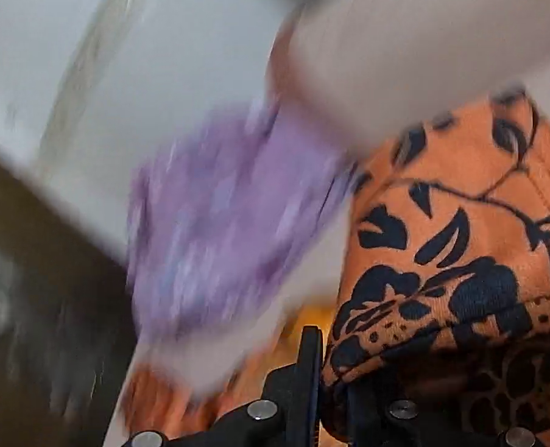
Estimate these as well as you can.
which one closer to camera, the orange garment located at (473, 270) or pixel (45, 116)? the orange garment located at (473, 270)
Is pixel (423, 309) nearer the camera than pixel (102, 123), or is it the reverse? pixel (423, 309)
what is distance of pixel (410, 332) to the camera 7.5cm
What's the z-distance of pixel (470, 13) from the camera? 35.8cm
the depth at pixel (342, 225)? 45.4cm
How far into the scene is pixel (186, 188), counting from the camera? 65.2cm
